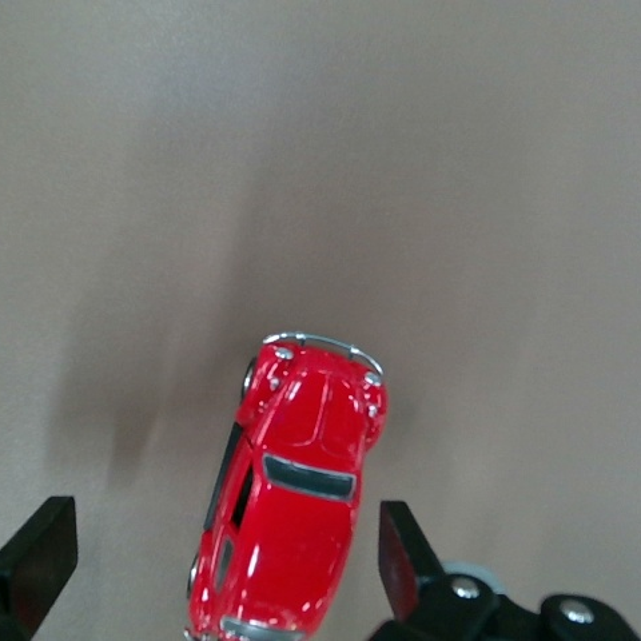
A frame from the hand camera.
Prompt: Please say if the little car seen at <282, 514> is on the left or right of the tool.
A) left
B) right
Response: B

